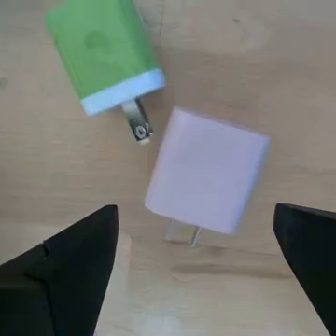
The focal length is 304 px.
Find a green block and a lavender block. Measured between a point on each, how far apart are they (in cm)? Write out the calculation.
Green block: pixel (103, 50), depth ≈ 10.5 cm
Lavender block: pixel (209, 180), depth ≈ 12.0 cm
Difference across the image ≈ 6.0 cm
Depth difference = 12.0 - 10.5 = 1.5 cm
Total distance = sqrt(difference across the image^2 + depth difference^2) = sqrt(6.0^2 + 1.5^2) = 6.2 cm
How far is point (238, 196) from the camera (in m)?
0.12
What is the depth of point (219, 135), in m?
0.12
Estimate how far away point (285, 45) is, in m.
0.13
